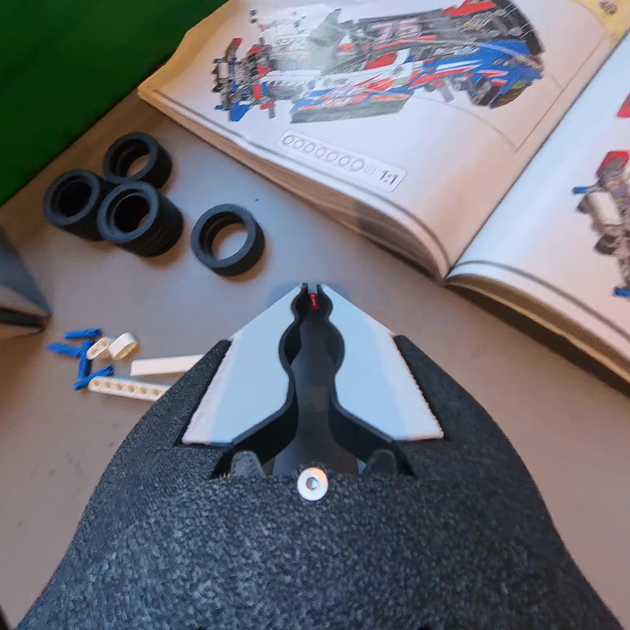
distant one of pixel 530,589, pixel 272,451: pixel 272,451
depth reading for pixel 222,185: 7.1in
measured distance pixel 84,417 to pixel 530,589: 8.3in
